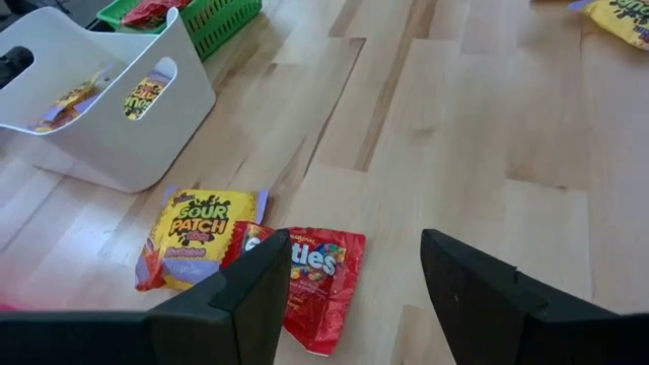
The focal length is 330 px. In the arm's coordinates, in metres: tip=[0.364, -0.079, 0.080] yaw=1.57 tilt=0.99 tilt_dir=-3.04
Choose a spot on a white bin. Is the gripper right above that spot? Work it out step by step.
White bin: pixel (114, 151)
Spot straight below the gripper: (371, 313)
Gap right in the image ≈ -0.166 m
Gap up in the image ≈ 0.103 m
Image right, in the arm's axes = (cos(yaw), sin(yaw)) = (cos(1.57), sin(1.57)) = (0.001, 1.000)
Image up, in the arm's axes = (-sin(yaw), cos(yaw)) = (-1.000, 0.001)
Move = gap right × image right + gap up × image up = -0.166 × (0.001, 1.000) + 0.103 × (-1.000, 0.001) = (-0.103, -0.166) m
Target = tip + move = (0.364, -0.079) + (-0.103, -0.166) = (0.261, -0.245) m
Distance to move = √((-0.103)² + (-0.166)²) = 0.195 m
Lined up (within 0.02 m)? 0.195 ≥ 0.02, so no
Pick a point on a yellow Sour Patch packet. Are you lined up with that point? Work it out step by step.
Yellow Sour Patch packet: pixel (188, 241)
Spot straight below the gripper: (371, 313)
Gap right in the image ≈ -0.111 m
Gap up in the image ≈ 0.045 m
Image right, in the arm's axes = (cos(yaw), sin(yaw)) = (cos(1.57), sin(1.57)) = (0.001, 1.000)
Image up, in the arm's axes = (-sin(yaw), cos(yaw)) = (-1.000, 0.001)
Move = gap right × image right + gap up × image up = -0.111 × (0.001, 1.000) + 0.045 × (-1.000, 0.001) = (-0.045, -0.111) m
Target = tip + move = (0.364, -0.079) + (-0.045, -0.111) = (0.319, -0.190) m
Distance to move = √((-0.045)² + (-0.111)²) = 0.120 m
Lined up (within 0.02 m)? 0.120 ≥ 0.02, so no
